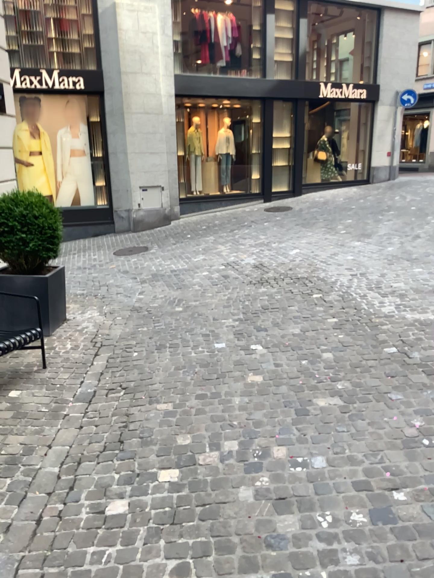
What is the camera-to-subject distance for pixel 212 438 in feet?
8.96

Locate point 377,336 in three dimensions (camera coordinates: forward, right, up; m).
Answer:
(4.01, 1.35, -0.45)

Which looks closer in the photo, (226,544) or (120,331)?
(226,544)

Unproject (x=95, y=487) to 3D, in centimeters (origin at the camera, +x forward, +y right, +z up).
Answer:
(239, -60, -102)

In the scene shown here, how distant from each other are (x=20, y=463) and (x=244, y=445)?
1229 mm

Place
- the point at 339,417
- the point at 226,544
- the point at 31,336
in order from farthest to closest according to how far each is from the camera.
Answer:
the point at 31,336
the point at 339,417
the point at 226,544

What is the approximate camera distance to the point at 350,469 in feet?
7.72

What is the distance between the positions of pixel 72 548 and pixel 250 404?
1402 millimetres

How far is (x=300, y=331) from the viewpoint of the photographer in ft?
14.0

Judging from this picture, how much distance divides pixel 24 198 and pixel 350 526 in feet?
13.4

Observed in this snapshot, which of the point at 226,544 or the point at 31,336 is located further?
the point at 31,336

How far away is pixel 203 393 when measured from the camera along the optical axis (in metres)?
3.30

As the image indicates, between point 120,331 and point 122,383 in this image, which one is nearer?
point 122,383

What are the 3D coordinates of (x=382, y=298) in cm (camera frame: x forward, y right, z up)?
(493, 171, -16)

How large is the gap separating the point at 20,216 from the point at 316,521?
3738 millimetres

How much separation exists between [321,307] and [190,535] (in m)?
3.16

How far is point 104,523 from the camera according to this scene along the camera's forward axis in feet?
7.01

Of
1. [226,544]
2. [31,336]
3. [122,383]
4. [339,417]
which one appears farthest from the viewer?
[31,336]

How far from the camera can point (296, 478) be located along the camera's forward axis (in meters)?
2.33

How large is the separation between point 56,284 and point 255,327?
2022 millimetres

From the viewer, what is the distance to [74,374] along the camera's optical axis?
3736 mm

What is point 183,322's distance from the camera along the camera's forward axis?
15.5 ft

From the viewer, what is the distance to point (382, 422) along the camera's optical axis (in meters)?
2.75
